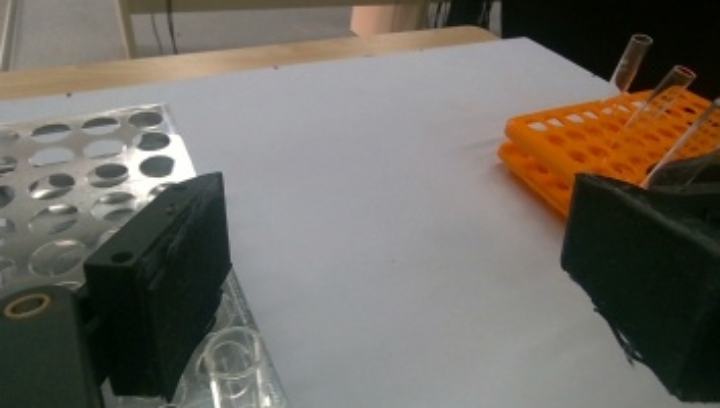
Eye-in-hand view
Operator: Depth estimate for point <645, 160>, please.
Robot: approximately 33.9 cm
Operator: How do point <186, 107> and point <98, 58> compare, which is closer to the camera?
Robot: point <186, 107>
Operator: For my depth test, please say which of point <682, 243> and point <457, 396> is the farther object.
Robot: point <457, 396>
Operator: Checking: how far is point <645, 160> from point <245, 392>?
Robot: approximately 33.4 cm
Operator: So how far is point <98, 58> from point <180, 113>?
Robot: approximately 178.9 cm
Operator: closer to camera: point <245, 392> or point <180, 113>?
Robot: point <245, 392>
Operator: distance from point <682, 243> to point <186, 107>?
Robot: approximately 39.8 cm
